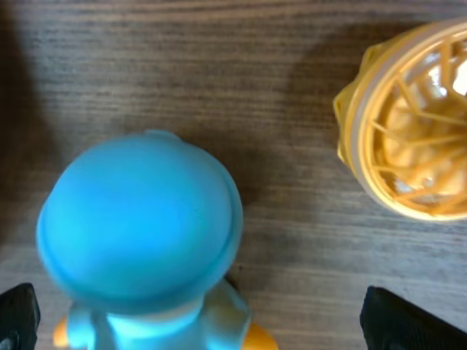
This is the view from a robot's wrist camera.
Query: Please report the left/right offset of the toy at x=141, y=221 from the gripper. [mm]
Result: 13 mm to the left or so.
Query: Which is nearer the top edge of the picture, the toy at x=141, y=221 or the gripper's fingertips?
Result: The toy at x=141, y=221 is nearer the top of the picture than the gripper's fingertips.
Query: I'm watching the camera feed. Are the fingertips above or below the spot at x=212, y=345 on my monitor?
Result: In the image, the fingertips are above the spot at x=212, y=345.
